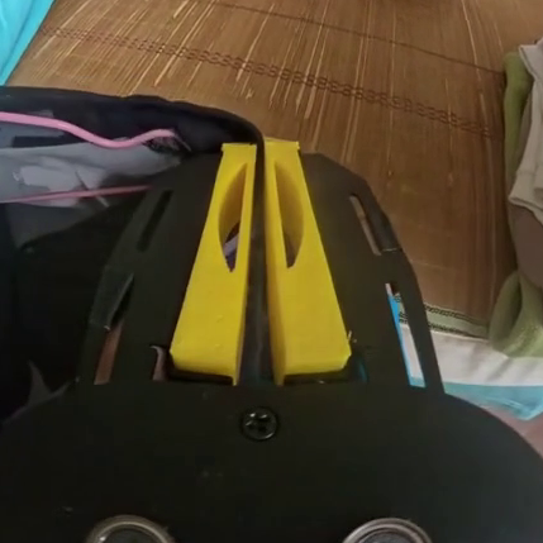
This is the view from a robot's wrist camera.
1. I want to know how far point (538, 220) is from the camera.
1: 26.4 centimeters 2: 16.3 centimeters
1: 26.4 centimeters
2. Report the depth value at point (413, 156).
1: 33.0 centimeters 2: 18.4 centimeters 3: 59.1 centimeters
1: 33.0 centimeters
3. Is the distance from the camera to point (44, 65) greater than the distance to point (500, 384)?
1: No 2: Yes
2: Yes
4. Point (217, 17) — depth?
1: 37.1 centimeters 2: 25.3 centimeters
1: 37.1 centimeters
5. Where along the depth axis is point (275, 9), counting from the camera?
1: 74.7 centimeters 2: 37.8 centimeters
2: 37.8 centimeters
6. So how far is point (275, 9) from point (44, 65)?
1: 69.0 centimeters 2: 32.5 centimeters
2: 32.5 centimeters
